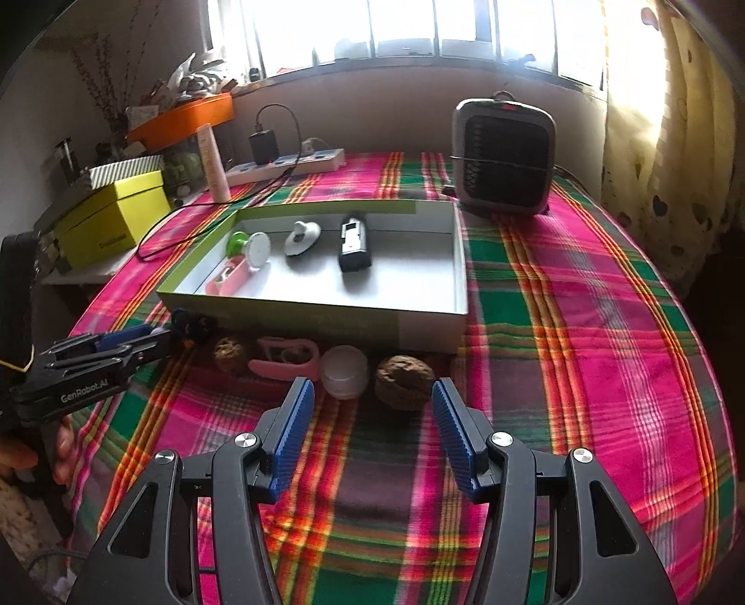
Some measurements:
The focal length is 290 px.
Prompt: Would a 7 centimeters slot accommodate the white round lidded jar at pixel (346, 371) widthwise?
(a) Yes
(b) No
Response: a

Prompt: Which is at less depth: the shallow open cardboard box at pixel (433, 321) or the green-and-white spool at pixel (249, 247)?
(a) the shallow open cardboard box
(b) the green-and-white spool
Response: a

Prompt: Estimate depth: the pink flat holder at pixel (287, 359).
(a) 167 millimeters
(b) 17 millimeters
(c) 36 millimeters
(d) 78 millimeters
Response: a

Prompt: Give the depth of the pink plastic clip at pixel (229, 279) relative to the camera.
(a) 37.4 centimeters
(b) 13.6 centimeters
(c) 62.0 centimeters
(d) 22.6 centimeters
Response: d

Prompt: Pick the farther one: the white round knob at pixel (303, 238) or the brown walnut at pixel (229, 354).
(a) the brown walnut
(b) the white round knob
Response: b

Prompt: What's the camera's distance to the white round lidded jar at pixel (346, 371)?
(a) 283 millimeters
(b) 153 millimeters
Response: b

